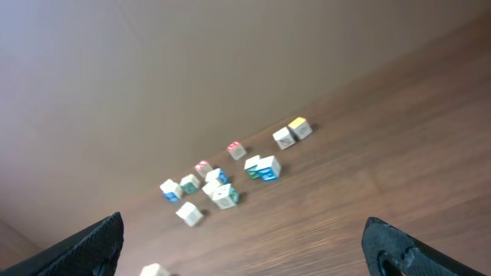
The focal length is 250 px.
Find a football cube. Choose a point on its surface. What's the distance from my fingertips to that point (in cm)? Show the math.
Where the fingertips would meet: at (242, 228), depth ≈ 9.5 cm
Football cube: at (225, 195), depth ≈ 43.0 cm
Forward = object depth - fingertip depth = 43.0 - 9.5 = 33.5 cm
Right of the fingertips ≈ -2.9 cm
Down from the fingertips ≈ 6.5 cm
Total distance = √(forward² + right² + down²) = √(33.5² + (-2.9)² + 6.5²) = 34.2 cm
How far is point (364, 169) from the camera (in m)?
0.342
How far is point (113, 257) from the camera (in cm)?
8.8
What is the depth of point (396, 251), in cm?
7.5
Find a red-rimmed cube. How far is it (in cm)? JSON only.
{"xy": [235, 149], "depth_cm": 57.1}
